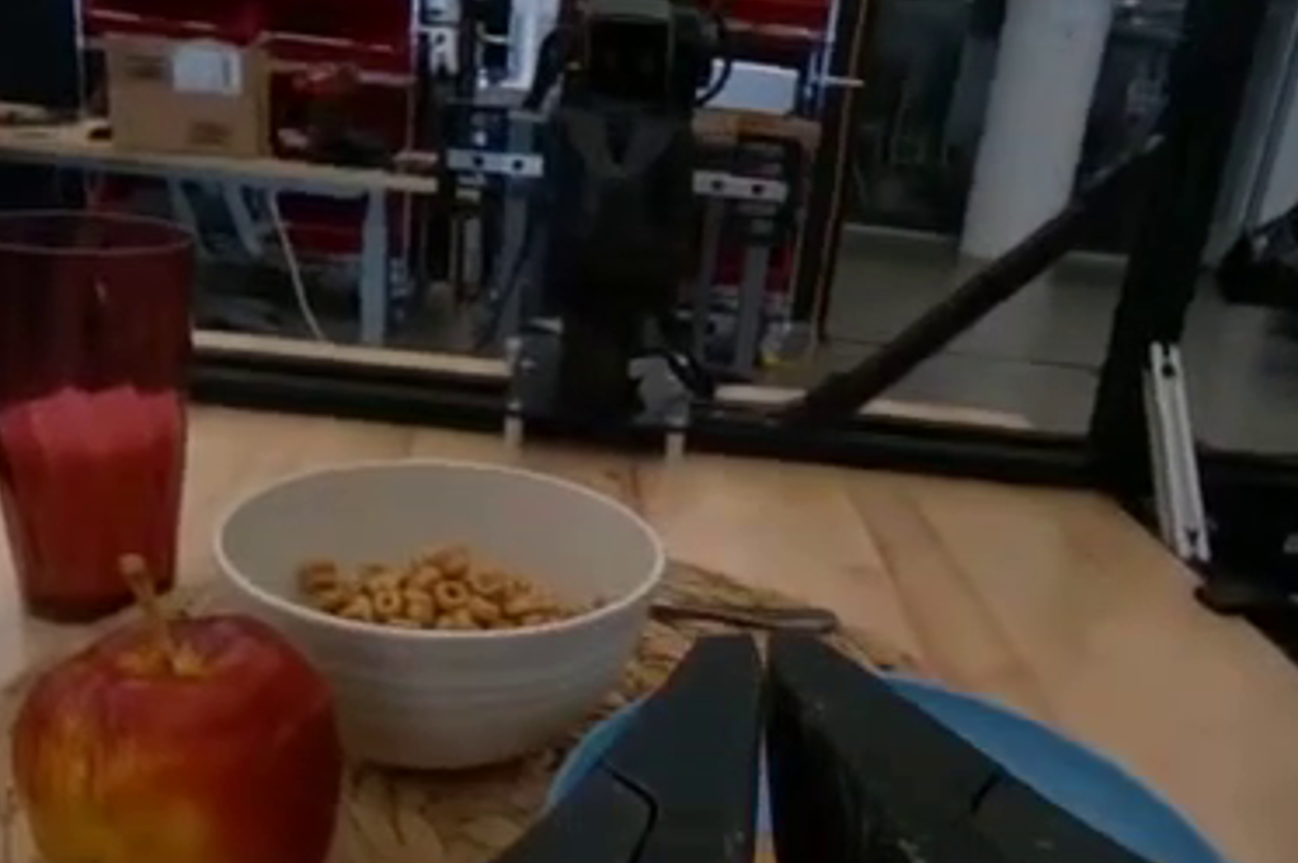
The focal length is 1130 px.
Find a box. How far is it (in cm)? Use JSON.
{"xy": [186, 85], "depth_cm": 251.6}
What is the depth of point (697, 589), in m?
0.550
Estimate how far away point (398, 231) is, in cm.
322.6
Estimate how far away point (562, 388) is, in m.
0.752
